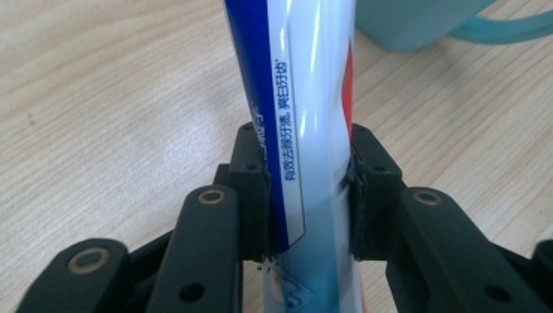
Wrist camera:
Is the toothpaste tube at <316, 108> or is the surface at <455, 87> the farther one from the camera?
surface at <455, 87>

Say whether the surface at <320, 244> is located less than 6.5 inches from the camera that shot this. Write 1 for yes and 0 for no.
1

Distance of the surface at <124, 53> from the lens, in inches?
6.9

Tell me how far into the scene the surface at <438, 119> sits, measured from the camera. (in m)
0.194

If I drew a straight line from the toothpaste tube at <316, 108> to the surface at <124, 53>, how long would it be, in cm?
14.0

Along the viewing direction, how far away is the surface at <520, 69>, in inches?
8.2

